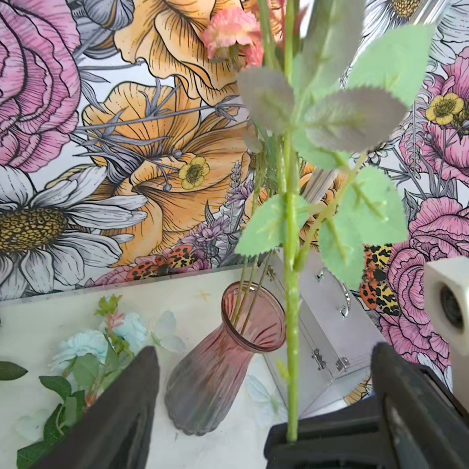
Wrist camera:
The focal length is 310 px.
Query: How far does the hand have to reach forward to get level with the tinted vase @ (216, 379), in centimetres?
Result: The tinted vase @ (216, 379): 20.2 centimetres.
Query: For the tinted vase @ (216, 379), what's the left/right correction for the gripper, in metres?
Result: Approximately 0.072 metres left.
